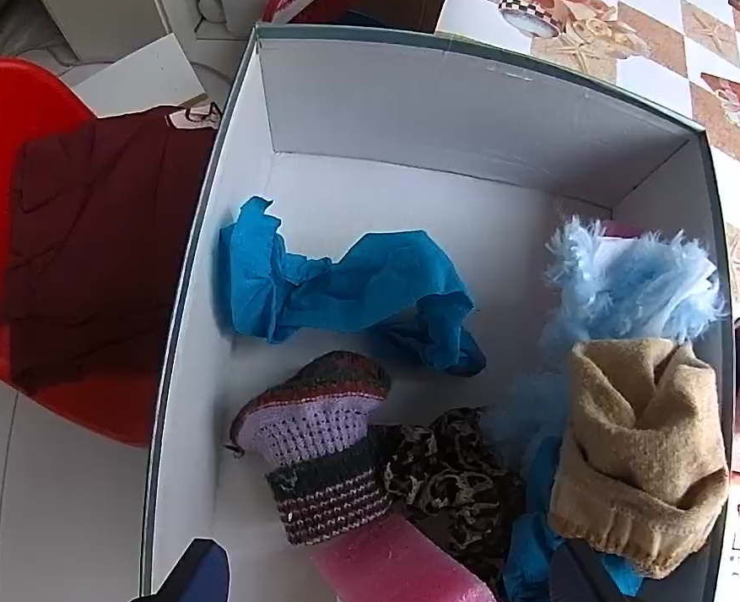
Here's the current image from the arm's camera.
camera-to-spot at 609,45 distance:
337 mm
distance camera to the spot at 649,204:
244 mm
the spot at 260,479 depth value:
232 mm
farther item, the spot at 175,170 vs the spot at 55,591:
the spot at 55,591
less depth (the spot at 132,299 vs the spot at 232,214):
the spot at 232,214
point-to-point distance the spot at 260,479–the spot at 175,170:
415 mm
